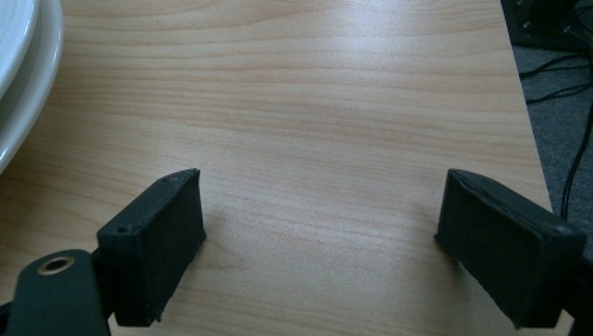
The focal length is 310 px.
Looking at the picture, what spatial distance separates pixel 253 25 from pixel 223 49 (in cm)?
2.2

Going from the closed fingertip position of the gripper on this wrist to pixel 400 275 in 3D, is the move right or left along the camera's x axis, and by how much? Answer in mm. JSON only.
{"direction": "right", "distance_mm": 25}

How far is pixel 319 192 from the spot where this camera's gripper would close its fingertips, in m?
0.003

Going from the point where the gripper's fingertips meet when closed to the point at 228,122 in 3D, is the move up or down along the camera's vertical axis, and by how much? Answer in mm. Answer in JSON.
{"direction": "up", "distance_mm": 25}

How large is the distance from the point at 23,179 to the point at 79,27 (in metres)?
0.09

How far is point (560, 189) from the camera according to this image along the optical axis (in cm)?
95.3

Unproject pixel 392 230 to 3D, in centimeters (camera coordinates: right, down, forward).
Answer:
(3.3, 2.2, 10.4)

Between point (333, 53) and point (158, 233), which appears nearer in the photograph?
point (158, 233)

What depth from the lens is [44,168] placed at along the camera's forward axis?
116 mm

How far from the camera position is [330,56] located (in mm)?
144

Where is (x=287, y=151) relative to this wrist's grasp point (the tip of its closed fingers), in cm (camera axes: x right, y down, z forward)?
(-1.2, -1.3, 0.7)

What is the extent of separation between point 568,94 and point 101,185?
1533 millimetres

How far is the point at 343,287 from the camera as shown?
0.314 feet

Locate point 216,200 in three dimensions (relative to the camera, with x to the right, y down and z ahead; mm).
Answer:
(-29, 12, 110)

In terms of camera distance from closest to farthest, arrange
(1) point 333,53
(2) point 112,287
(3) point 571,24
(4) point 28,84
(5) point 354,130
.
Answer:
(2) point 112,287, (4) point 28,84, (5) point 354,130, (1) point 333,53, (3) point 571,24

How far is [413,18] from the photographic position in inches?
6.20

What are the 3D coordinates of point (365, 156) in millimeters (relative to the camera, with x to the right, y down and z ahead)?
(27, -4, 118)

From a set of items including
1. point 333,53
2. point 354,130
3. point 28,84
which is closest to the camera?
point 28,84

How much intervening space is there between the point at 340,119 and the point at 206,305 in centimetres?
8.5

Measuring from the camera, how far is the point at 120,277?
61 mm

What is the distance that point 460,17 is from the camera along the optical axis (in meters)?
0.16

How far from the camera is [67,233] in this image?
10.4 cm

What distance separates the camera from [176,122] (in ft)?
0.41

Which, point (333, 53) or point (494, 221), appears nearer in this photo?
point (494, 221)

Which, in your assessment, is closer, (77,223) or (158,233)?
(158,233)

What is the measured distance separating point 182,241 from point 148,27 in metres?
0.13

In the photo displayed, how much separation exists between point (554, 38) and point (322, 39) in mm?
1616
